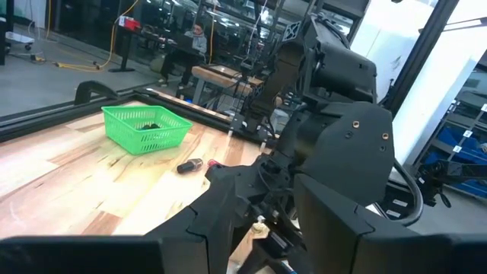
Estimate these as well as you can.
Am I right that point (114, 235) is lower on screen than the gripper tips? yes
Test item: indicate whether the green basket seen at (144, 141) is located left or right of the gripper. left
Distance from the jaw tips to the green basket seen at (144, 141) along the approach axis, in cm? roughly 33.2 cm
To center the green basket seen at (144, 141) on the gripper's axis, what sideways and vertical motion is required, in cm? left 19.8 cm, down 10.4 cm
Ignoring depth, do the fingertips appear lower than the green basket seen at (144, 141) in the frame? yes
